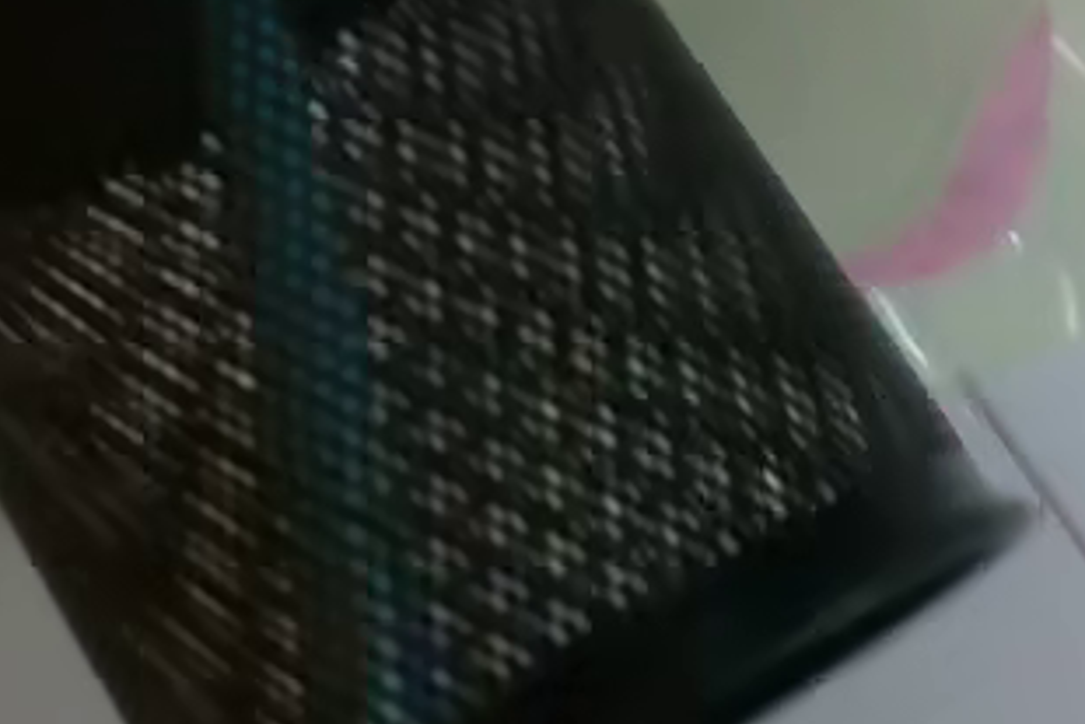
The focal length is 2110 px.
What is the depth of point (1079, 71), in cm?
40.4
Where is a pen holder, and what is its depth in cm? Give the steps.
Pixel: (372, 403)
Edge pixels: (19, 535), (690, 59)
Size in the image = sqrt((690 - 19)^2 + (535 - 59)^2) = 823 px
True size ≈ 7.4 cm
Distance = focal length * true size / size in the image = 2110 * 7.4 / 823 = 19.0 cm
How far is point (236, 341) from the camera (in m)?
0.177
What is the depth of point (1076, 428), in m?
0.487
